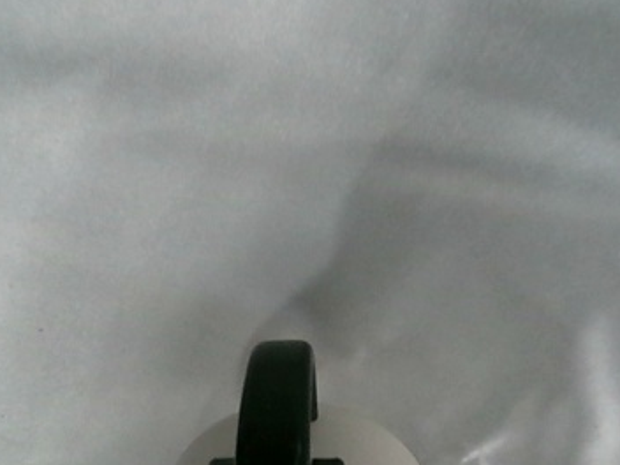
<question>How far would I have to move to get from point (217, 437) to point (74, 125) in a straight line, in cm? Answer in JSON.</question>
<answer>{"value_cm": 11.6}</answer>
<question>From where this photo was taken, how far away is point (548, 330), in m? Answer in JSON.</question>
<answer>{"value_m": 0.248}</answer>
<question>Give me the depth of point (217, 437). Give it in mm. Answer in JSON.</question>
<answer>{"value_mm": 191}</answer>
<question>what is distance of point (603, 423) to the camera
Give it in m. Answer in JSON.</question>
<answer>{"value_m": 0.262}</answer>
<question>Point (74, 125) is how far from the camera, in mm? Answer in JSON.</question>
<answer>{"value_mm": 234}</answer>
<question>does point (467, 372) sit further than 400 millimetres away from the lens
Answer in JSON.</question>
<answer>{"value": false}</answer>
